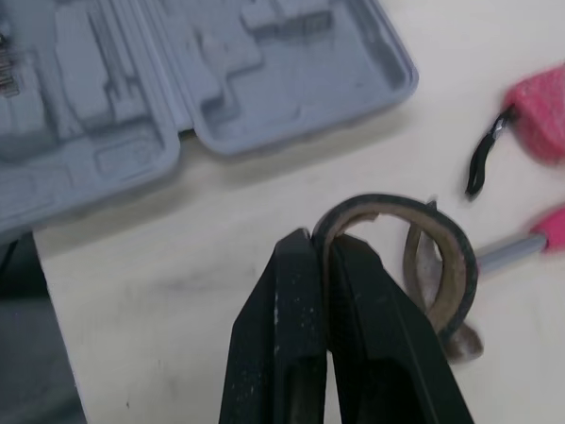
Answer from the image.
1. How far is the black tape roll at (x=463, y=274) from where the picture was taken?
0.088 m.
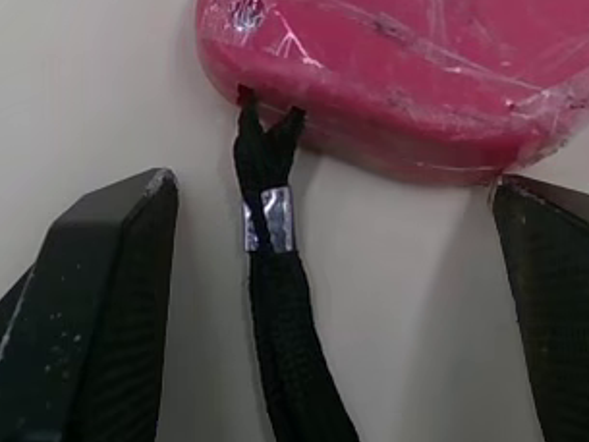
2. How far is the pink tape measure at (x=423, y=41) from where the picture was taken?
0.098 m.
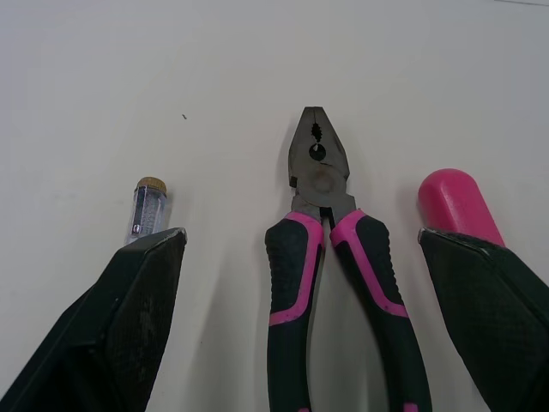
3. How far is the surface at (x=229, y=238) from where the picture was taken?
0.150 m.
